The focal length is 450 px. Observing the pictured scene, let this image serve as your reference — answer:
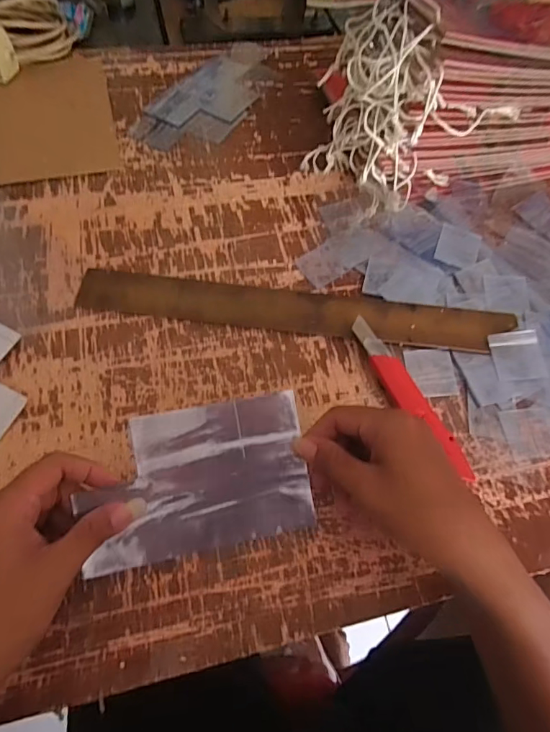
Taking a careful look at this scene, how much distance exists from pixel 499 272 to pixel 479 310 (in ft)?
0.220

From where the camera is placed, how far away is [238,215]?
0.519m

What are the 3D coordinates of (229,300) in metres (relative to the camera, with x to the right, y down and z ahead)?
(-0.046, -0.067, 0.459)

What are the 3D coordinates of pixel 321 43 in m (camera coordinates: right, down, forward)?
(0.073, -0.509, 0.713)

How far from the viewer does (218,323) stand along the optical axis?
448 mm

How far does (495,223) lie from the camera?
0.534m

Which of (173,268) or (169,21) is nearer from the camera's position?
(173,268)

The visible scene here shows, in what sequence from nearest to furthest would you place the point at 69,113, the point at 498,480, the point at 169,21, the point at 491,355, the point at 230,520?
1. the point at 230,520
2. the point at 498,480
3. the point at 491,355
4. the point at 69,113
5. the point at 169,21

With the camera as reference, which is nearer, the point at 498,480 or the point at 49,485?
the point at 49,485

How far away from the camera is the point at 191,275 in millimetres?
475

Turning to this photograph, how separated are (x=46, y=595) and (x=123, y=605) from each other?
0.256 ft

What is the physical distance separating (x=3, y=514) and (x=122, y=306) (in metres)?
0.233

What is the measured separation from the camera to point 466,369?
43.6cm

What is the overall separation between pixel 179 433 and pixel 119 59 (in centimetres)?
59.9

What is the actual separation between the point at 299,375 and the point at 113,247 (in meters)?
0.245

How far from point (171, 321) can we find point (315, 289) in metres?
0.152

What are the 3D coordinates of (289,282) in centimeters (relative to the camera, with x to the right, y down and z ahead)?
(1.6, -8.9, 47.8)

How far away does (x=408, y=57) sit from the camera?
1.371 ft

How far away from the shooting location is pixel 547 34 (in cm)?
46.7

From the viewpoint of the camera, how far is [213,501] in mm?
358

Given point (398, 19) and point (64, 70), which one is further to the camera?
point (64, 70)

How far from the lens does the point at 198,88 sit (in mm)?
620

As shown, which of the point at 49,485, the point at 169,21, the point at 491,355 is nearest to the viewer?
the point at 49,485
